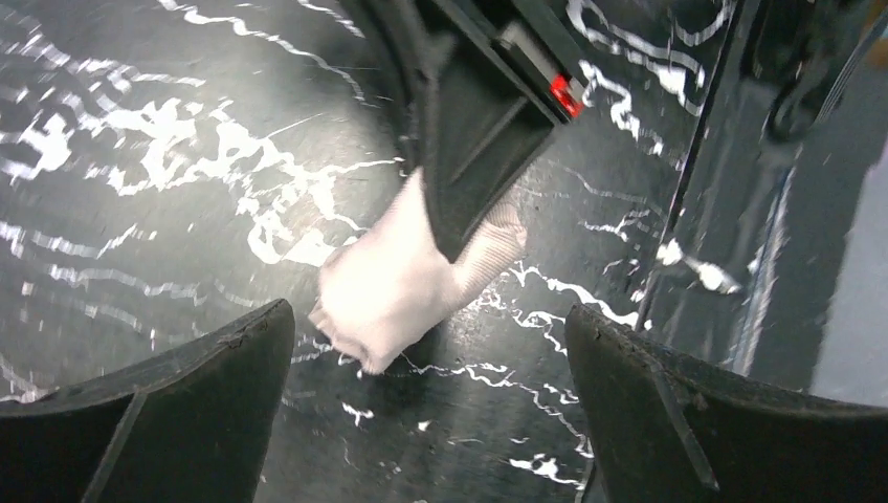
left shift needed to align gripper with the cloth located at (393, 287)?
Yes
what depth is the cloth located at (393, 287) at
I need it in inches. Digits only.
7.1
